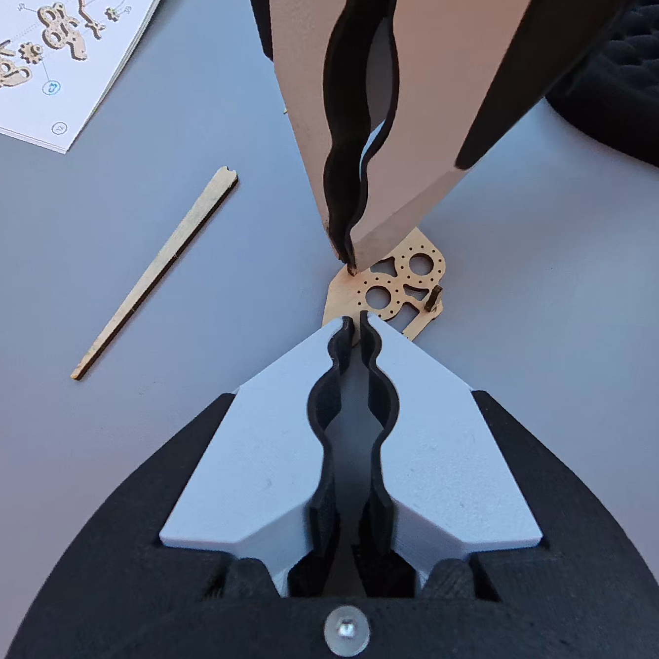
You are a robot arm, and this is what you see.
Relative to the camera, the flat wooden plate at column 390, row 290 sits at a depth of 160 millimetres.
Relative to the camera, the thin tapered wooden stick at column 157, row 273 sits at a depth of 164 millimetres.
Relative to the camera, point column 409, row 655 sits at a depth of 45 millimetres.
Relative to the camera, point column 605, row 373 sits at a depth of 147 millimetres.
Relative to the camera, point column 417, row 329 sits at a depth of 154 millimetres.
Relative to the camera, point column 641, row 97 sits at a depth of 169 millimetres.
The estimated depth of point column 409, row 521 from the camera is 65 millimetres.
